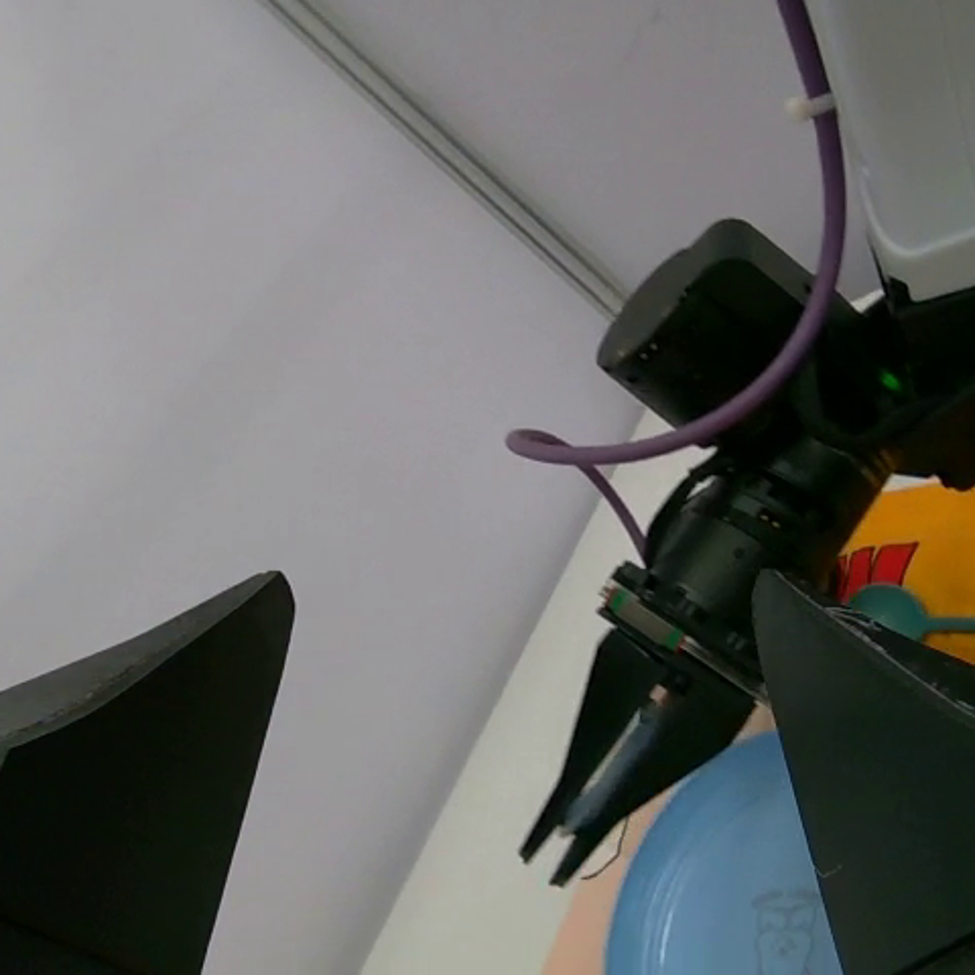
Question: When the blue plate located at (720, 898) is moved to the spoon located at (882, 600), does it go right or left in the photo?
Answer: right

Question: Would a 9 in forward shift leave the gripper's fingertips beyond the spoon located at (882, 600)? Write 1 for yes and 0 for no.
Answer: 1

Question: Which way does the blue plate located at (720, 898) have to go in the picture to reach the spoon located at (882, 600)? Up or down?
Answer: up

